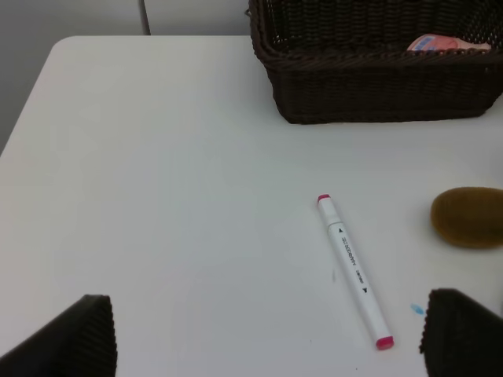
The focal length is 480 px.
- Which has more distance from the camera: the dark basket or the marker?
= dark basket
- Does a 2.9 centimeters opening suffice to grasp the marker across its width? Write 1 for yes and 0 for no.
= 1
